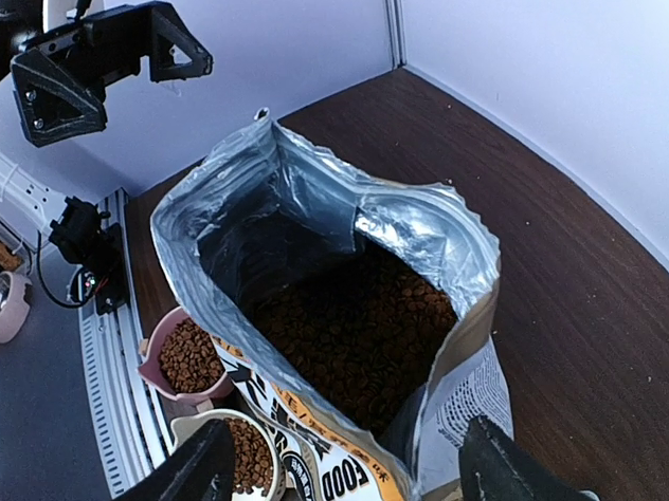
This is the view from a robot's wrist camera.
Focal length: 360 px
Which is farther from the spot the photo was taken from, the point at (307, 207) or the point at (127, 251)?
The point at (127, 251)
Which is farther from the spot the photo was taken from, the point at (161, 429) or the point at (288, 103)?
The point at (288, 103)
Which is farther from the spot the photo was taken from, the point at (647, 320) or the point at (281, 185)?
The point at (647, 320)
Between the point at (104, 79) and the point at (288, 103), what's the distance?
58.3 cm
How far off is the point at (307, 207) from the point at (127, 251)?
51.9 cm
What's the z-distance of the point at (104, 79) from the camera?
21.3 cm
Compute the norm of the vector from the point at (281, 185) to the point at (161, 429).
37.9 cm
